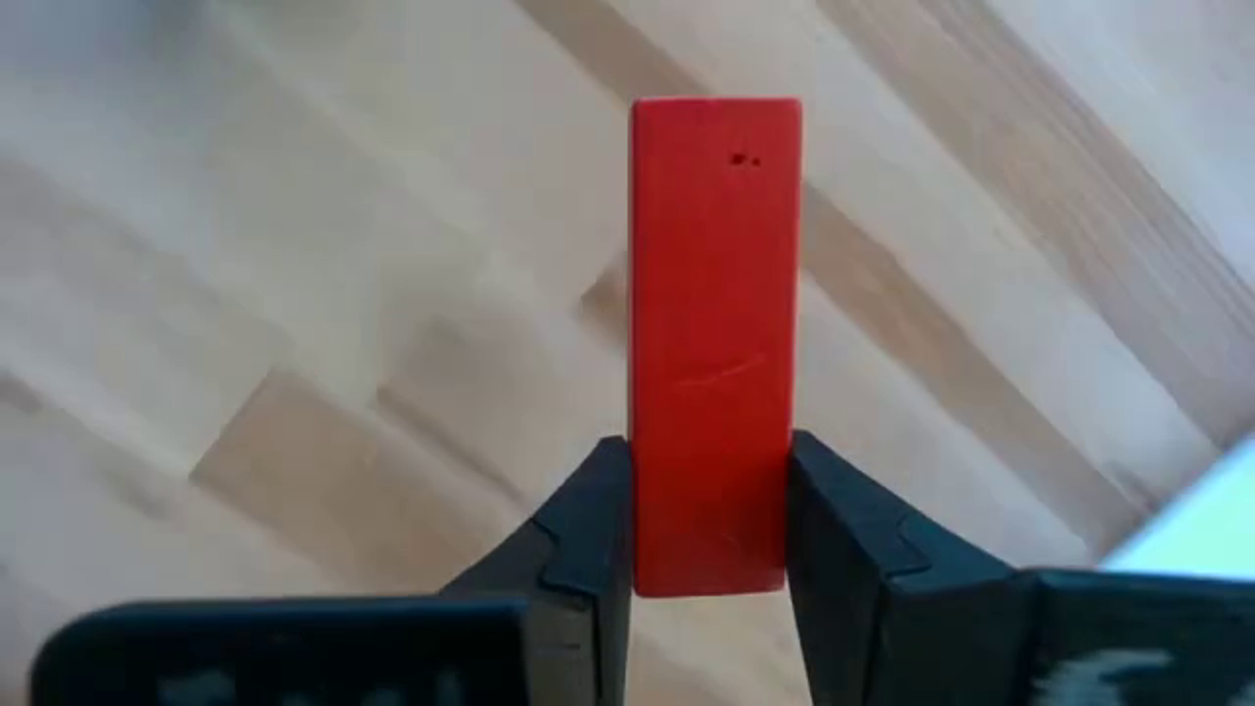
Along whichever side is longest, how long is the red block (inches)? 2.7 inches
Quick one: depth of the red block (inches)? 3.3 inches
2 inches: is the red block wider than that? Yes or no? No
